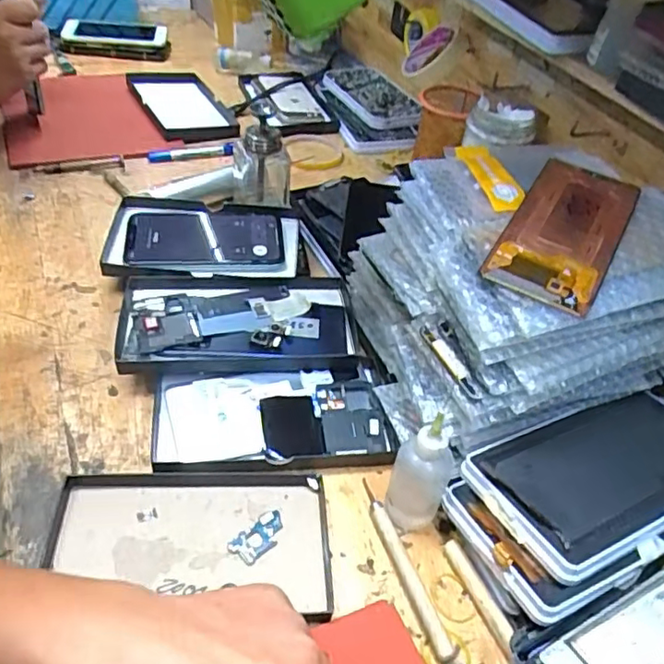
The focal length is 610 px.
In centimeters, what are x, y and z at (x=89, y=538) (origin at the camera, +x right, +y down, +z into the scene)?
(-15.4, 13.1, 38.3)

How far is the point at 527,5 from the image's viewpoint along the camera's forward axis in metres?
0.613

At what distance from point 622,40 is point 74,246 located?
533 mm

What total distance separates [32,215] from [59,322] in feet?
0.620

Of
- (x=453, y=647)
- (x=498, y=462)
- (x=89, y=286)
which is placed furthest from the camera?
(x=89, y=286)

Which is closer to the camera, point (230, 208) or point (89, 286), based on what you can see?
point (89, 286)

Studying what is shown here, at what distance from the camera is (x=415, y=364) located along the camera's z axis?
0.450m

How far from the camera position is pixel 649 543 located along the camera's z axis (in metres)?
0.362

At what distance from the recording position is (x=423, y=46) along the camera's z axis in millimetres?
788

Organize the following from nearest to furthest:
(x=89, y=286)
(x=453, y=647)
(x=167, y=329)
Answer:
(x=453, y=647), (x=167, y=329), (x=89, y=286)

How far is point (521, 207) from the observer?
42.7 cm

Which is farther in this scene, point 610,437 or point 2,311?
point 2,311

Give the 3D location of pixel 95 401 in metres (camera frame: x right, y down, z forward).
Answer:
(-0.186, 0.055, 0.477)

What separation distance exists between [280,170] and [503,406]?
39.6 cm

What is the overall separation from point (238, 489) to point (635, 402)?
305mm

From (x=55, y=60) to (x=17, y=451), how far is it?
0.846 m

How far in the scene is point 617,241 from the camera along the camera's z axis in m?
0.404

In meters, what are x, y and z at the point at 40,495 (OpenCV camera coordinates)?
(-0.200, 0.112, 0.412)

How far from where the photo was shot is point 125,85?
97.0 cm

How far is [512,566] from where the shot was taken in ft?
1.144

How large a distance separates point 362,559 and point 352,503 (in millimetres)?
43

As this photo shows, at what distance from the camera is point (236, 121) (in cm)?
89.4

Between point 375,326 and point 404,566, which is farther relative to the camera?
point 375,326
